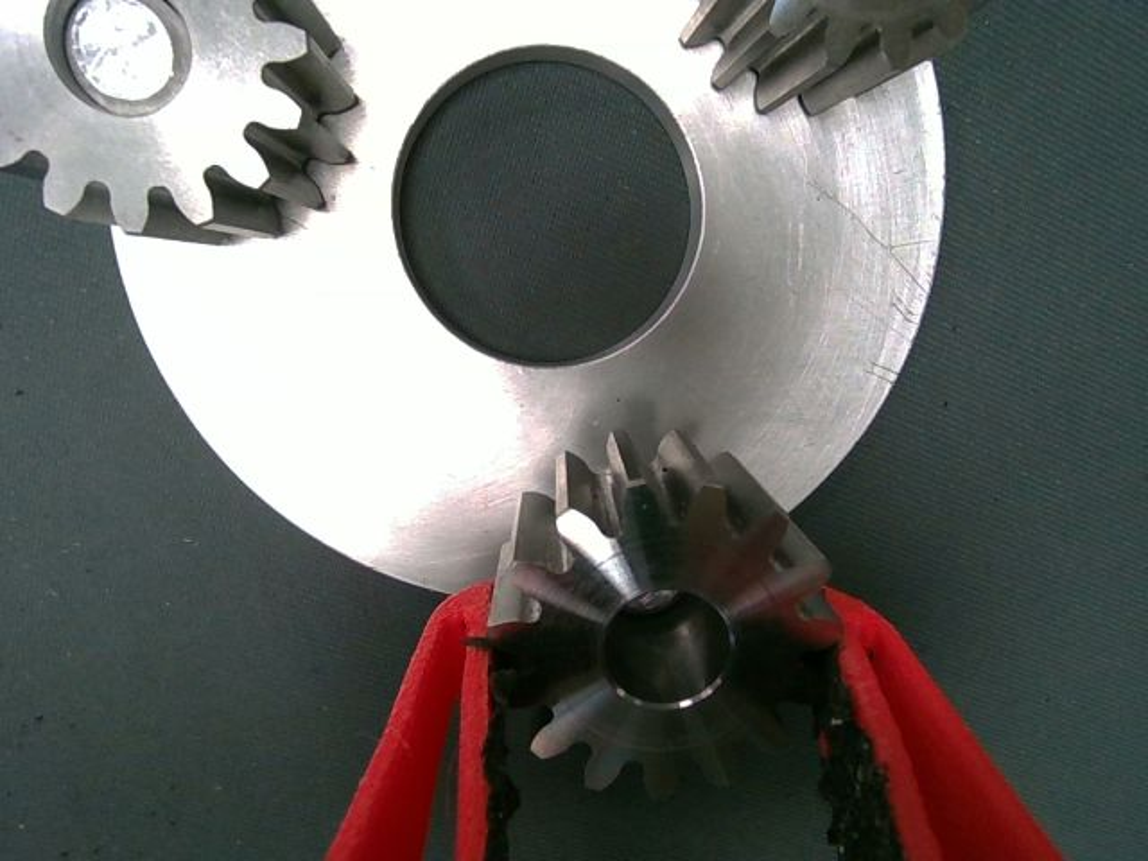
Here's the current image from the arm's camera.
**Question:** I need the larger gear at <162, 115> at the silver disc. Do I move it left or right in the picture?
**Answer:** Right

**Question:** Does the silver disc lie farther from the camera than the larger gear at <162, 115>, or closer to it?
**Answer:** Farther

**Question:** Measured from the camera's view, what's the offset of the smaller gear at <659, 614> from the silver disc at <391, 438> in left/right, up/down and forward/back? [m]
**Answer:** Right: 0.043 m, then down: 0.021 m, then back: 0.038 m

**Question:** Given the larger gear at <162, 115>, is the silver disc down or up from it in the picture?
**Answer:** Down

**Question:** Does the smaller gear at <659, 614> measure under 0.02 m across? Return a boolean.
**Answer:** False

